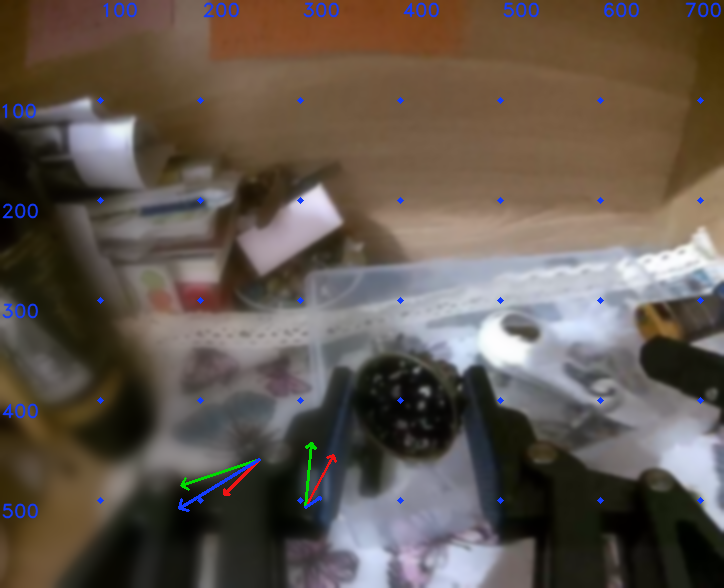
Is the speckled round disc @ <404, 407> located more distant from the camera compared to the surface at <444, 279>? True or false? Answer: false
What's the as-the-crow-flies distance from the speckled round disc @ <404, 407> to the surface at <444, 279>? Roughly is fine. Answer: about 18 centimeters
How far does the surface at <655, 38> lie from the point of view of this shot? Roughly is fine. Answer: about 26 centimeters
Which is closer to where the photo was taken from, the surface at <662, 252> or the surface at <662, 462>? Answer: the surface at <662, 462>
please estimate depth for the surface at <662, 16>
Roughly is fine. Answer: about 24 centimeters
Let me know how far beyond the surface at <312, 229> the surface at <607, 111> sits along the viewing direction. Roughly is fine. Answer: about 5 centimeters
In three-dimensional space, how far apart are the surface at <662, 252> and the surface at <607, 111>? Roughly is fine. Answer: about 18 centimeters
